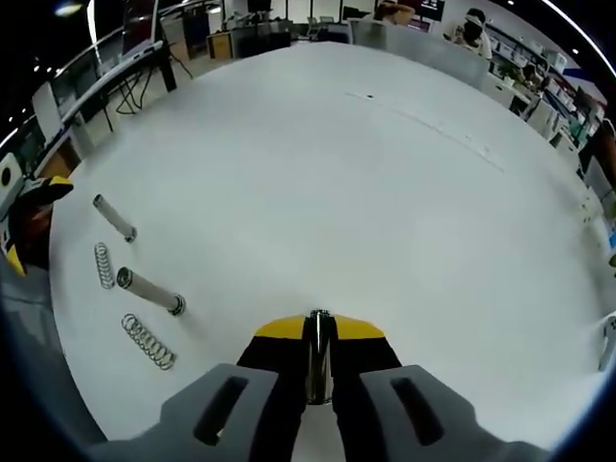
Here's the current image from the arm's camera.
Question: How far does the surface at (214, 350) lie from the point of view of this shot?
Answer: 11 cm

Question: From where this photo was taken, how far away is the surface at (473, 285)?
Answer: 13 cm

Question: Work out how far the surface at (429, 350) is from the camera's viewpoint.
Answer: 11 cm

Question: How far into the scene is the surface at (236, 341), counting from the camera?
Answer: 12 cm

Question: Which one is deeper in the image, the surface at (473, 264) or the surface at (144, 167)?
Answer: the surface at (144, 167)

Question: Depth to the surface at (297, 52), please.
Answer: 53 cm

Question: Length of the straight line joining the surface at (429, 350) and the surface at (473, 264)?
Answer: 8 cm

